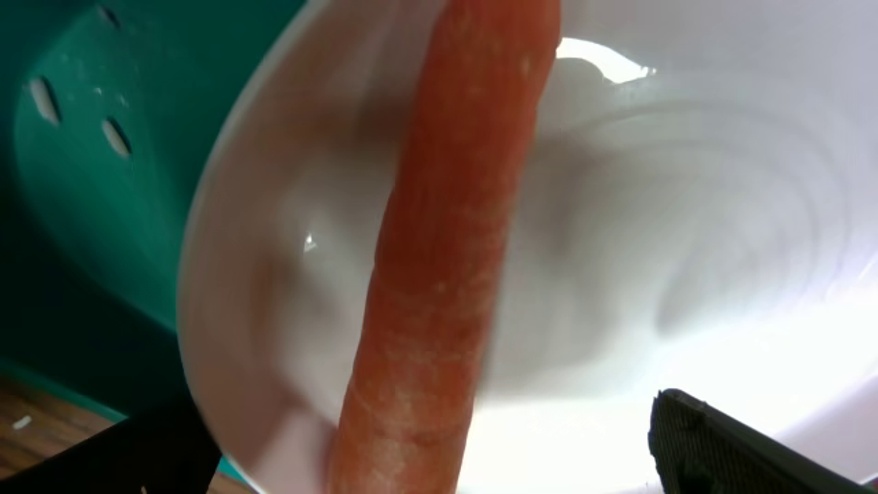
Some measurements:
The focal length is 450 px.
Is the white bowl at 690,280 left or right of the robot hand?
Right.

What is the forward (approach-axis) distance from the jaw tips to the white bowl at 690,280?
0.7 in.

How far do you have to raise or lower the gripper, in its own frame, to point straight at the white bowl at 690,280?
0.8 in up.

